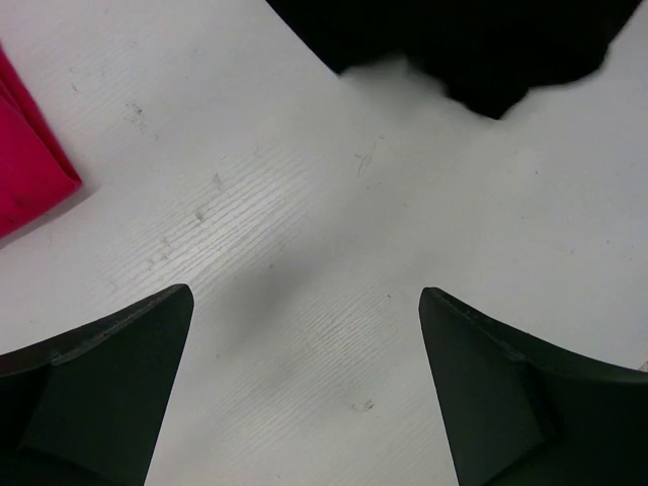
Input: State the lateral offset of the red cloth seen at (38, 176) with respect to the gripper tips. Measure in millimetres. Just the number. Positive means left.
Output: 167
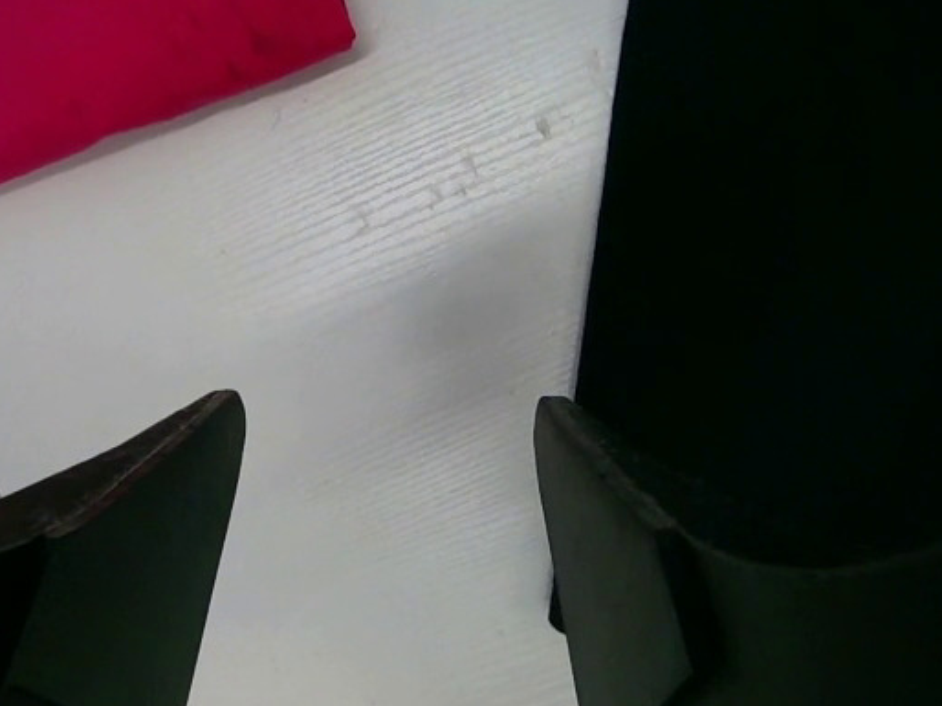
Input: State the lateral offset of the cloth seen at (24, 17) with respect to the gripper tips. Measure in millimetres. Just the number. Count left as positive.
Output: 132
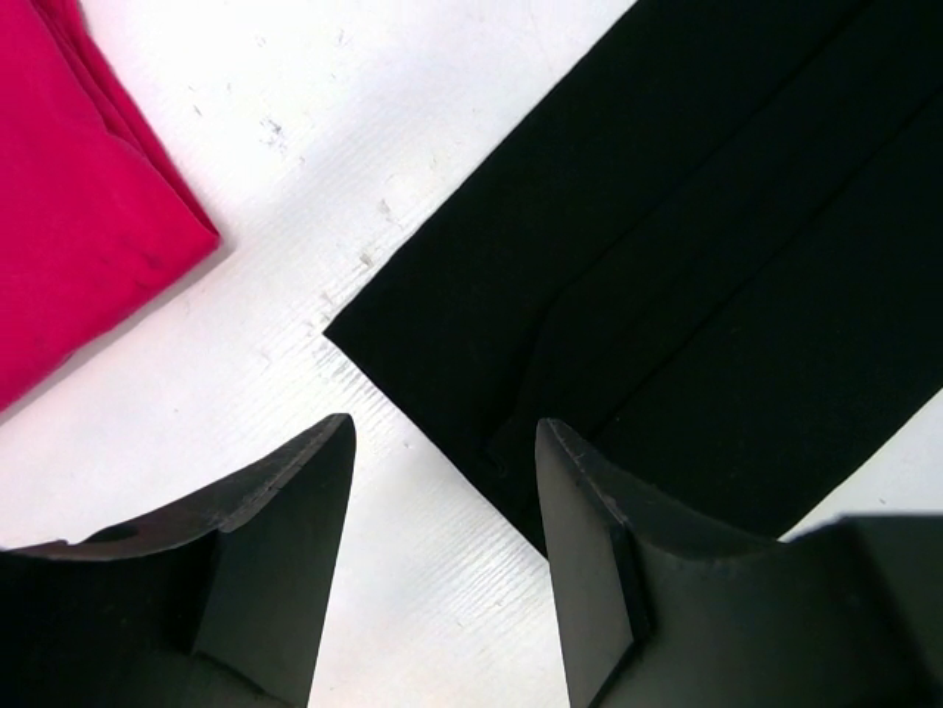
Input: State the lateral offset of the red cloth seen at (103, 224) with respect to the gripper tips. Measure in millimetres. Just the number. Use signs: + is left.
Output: 173
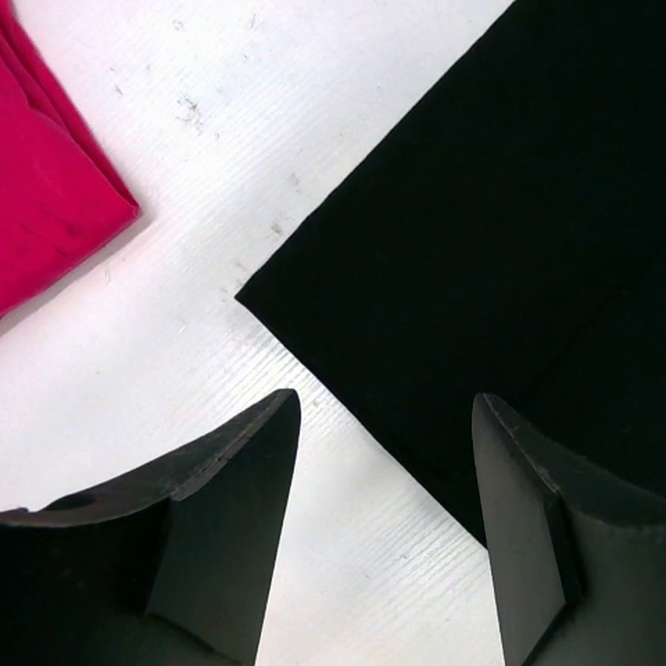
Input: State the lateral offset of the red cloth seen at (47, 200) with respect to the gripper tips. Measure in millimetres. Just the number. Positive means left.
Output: 181
